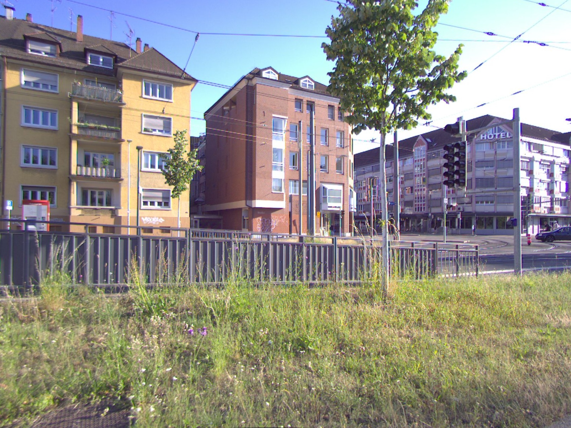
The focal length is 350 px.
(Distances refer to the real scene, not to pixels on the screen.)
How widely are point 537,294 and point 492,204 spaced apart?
6424 cm

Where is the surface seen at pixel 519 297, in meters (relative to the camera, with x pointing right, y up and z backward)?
(4.11, -1.42, -6.35)

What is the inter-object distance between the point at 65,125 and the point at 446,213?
62.9 meters

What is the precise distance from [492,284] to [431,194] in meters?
69.7

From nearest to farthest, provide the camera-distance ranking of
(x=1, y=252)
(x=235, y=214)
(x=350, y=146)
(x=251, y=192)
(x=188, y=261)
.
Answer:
(x=1, y=252) < (x=188, y=261) < (x=251, y=192) < (x=235, y=214) < (x=350, y=146)

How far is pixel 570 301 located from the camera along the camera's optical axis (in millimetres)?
6356

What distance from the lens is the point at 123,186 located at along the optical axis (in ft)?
102

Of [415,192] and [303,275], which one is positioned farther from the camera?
[415,192]

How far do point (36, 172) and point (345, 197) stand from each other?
1306 inches

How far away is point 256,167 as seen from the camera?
125ft

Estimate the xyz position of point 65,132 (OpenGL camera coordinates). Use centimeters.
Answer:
(-1985, 703, -3097)

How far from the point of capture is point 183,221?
33484 mm

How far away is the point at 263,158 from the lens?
3853 cm

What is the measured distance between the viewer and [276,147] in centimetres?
4067

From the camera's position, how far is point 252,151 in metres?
38.4

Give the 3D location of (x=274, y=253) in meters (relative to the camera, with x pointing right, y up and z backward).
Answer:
(-0.19, -0.68, -6.18)

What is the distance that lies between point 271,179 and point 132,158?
1464 centimetres

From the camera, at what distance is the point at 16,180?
29158 millimetres

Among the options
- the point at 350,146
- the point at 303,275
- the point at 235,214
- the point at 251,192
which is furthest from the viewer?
the point at 350,146

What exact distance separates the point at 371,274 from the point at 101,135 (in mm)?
30710

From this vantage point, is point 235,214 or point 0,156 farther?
point 235,214

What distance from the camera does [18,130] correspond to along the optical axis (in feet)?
96.0

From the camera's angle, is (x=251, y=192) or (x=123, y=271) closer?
(x=123, y=271)
